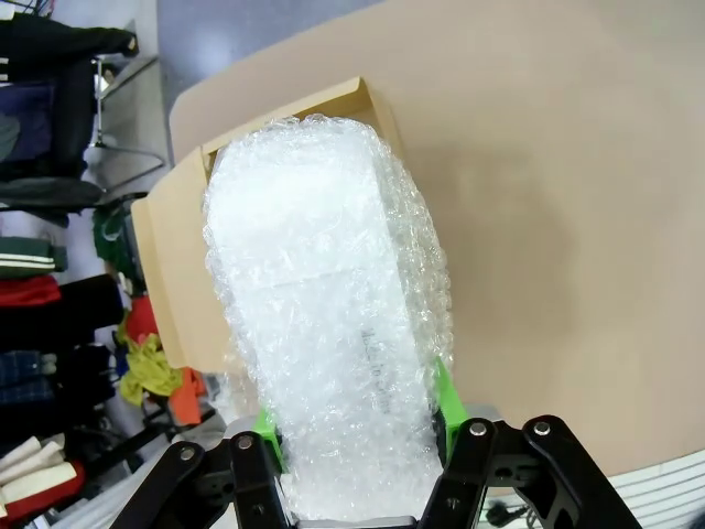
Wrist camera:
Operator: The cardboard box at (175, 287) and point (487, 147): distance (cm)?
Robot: 39.1 cm
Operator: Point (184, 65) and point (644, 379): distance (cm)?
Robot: 193.9 cm
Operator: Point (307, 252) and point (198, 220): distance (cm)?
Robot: 33.9 cm
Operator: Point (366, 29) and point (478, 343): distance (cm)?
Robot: 36.8 cm
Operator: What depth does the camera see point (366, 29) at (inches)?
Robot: 15.6 in
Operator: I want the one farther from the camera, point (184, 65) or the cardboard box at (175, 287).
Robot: Point (184, 65)
